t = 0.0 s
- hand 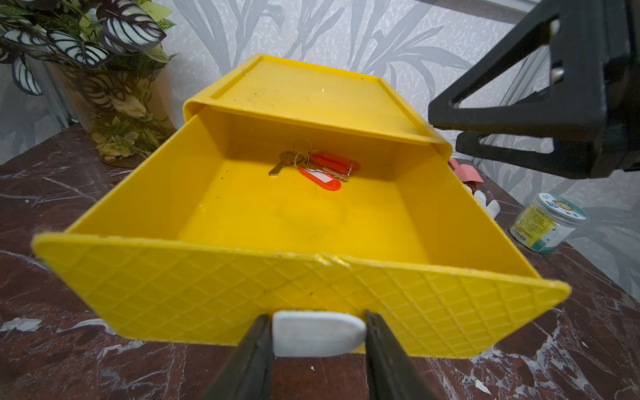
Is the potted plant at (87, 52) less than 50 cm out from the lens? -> yes
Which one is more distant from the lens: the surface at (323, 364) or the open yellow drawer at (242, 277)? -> surface at (323, 364)
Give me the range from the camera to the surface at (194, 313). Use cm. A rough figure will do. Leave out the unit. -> 9
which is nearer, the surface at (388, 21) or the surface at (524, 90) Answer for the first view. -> surface at (388, 21)
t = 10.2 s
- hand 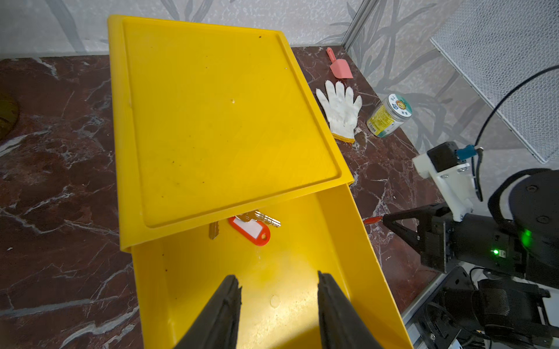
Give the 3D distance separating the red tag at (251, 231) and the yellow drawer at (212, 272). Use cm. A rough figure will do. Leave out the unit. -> 5
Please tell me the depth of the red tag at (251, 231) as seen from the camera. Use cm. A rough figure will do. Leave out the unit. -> 21
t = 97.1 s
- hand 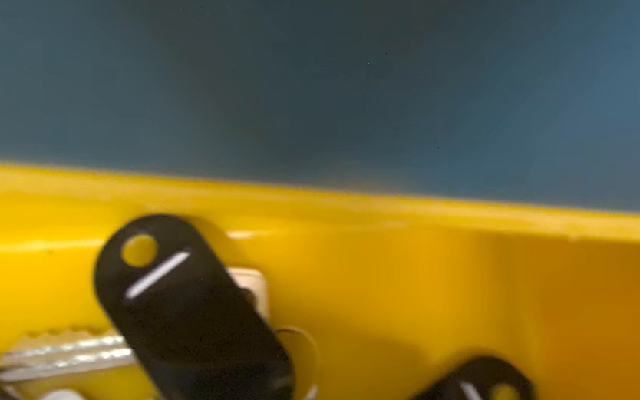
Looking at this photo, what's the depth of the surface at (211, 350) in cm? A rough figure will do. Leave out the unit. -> 11
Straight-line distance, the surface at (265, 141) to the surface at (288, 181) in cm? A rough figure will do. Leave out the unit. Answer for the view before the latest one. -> 4
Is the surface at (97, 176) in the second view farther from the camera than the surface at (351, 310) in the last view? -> yes
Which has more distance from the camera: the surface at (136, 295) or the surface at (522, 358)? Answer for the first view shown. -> surface at (522, 358)
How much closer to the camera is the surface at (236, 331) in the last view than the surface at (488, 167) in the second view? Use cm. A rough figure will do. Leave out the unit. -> 43
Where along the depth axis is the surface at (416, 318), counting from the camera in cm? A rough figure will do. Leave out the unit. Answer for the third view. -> 12
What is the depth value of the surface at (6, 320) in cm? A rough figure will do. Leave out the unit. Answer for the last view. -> 12
